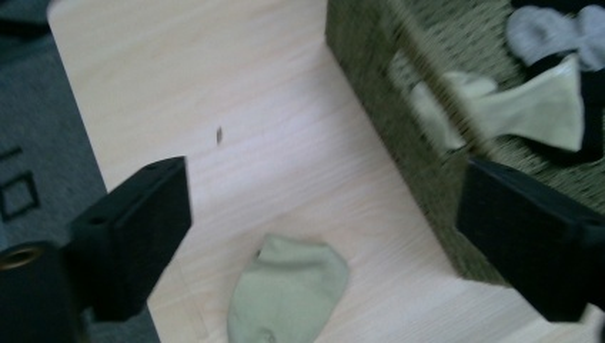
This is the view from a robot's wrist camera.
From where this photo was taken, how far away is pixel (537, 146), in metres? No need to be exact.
0.28

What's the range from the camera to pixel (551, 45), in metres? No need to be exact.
0.28

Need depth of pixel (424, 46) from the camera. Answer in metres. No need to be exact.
0.18

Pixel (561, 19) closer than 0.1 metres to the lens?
no

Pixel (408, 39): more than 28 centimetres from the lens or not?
no

